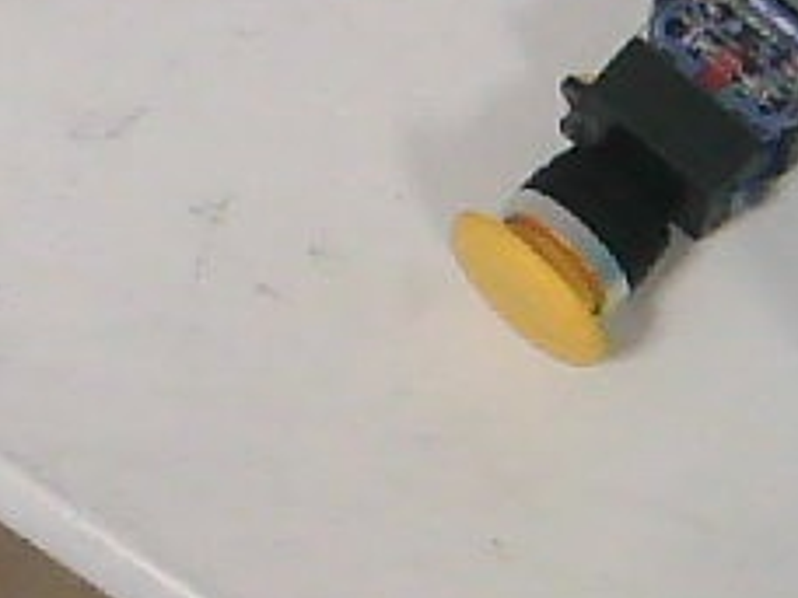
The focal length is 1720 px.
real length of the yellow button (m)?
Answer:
0.035
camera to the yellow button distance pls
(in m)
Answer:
0.311
